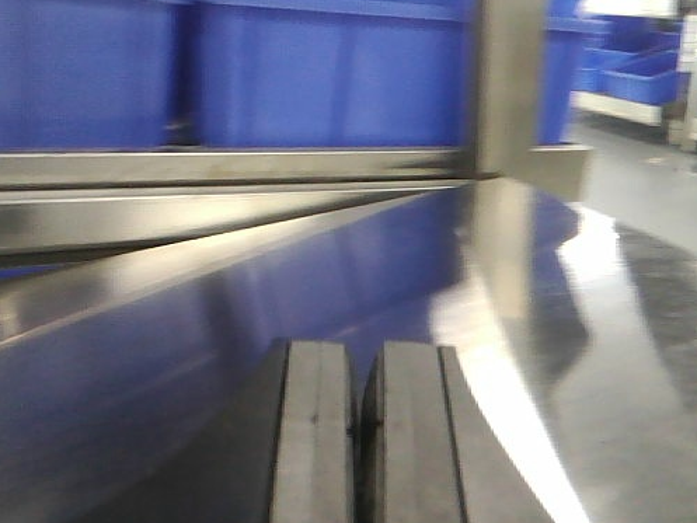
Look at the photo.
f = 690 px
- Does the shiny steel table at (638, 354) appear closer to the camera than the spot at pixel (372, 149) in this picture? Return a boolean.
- true
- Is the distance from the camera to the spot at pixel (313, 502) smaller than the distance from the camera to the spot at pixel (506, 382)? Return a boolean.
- true
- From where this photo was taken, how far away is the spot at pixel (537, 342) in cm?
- 40.9 centimeters
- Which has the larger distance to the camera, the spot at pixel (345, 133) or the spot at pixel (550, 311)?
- the spot at pixel (345, 133)
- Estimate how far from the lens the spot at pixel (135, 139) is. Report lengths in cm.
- 65.1 centimeters
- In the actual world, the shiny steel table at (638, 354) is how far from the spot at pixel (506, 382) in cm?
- 8.4 centimeters
